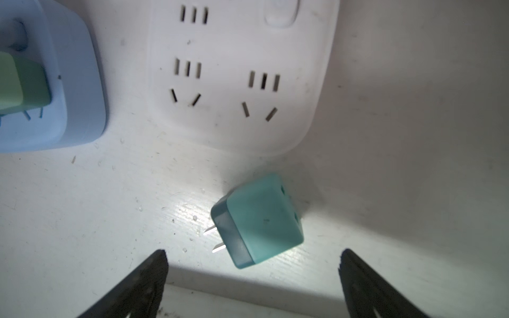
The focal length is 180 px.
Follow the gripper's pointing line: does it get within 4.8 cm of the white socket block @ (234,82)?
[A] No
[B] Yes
[A] No
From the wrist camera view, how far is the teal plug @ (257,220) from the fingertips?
1.9 cm
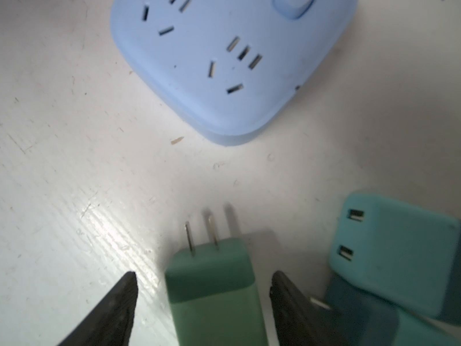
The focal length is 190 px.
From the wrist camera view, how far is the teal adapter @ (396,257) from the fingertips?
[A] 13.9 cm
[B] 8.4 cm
[B] 8.4 cm
